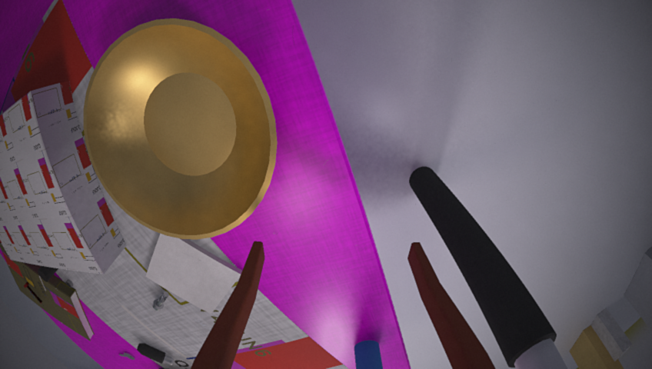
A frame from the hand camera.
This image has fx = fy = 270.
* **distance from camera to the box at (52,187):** 12.4 cm
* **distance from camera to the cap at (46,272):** 18.4 cm
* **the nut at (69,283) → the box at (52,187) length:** 20.1 cm
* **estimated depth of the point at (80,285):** 22.6 cm
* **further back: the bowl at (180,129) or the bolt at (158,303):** the bolt
